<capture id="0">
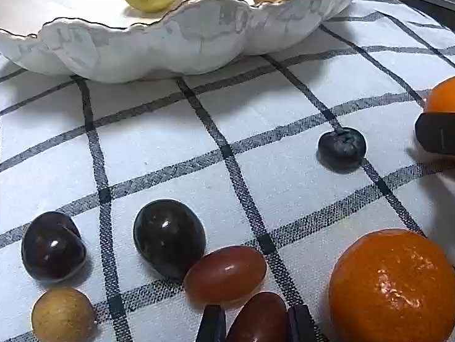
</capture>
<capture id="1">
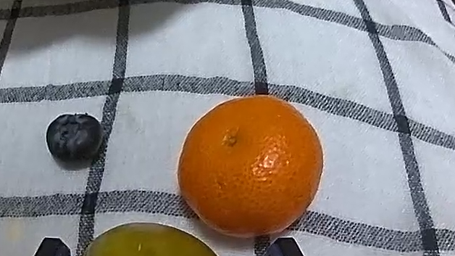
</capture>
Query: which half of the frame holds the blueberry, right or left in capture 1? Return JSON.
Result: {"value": "left"}
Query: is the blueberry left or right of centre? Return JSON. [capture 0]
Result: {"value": "right"}
